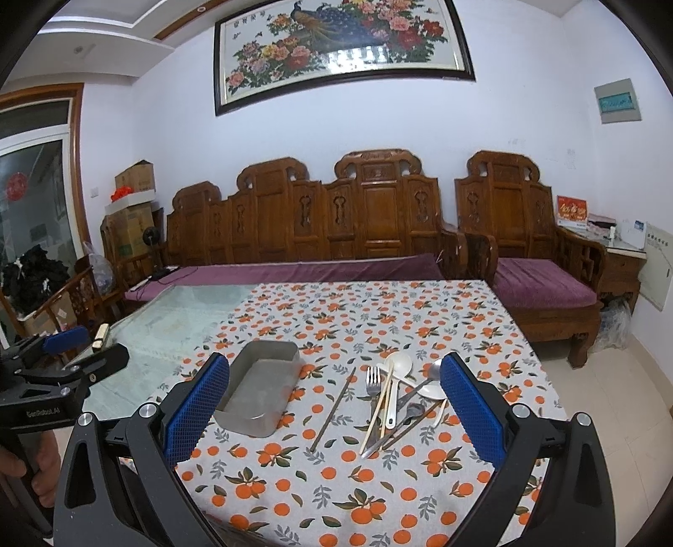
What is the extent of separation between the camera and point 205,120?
60.59 inches

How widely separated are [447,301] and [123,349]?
761 millimetres

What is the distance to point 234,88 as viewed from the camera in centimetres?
138.8

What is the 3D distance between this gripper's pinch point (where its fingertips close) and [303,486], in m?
0.287

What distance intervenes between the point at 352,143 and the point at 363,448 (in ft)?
5.096

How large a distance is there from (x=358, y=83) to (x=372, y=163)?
1.840 feet

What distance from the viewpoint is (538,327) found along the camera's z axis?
0.841m

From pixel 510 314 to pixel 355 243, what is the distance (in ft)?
3.126

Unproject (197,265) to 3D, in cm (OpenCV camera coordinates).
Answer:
(-108.4, -14.9, 184.1)

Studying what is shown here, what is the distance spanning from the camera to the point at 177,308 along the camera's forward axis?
0.872 meters

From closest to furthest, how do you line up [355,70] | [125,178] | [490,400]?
1. [490,400]
2. [355,70]
3. [125,178]

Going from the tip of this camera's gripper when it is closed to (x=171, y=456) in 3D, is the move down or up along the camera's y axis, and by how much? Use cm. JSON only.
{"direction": "down", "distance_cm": 1.8}

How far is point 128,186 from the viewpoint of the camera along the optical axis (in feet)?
5.334

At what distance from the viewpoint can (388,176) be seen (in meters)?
1.418

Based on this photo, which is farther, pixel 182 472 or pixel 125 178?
pixel 125 178

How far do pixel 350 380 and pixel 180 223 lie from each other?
1.993 metres

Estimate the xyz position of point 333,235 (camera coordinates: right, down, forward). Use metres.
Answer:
(-0.009, -0.295, 1.551)

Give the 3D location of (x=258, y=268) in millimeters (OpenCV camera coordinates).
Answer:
(-476, -96, 1560)

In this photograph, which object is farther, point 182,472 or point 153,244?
point 153,244

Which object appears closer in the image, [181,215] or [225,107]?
[225,107]

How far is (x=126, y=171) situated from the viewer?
62.77 inches

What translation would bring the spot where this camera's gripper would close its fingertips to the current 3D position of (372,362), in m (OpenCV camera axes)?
(0.076, 0.127, 0.389)

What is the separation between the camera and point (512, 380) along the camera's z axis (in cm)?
39.4

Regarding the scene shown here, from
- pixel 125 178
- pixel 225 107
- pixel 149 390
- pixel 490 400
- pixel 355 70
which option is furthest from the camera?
pixel 125 178

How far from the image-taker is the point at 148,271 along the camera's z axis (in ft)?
5.600

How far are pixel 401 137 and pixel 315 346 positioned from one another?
1343 mm

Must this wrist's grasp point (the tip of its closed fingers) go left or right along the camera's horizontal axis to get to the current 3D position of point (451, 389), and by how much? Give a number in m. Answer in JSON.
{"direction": "right", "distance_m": 0.051}
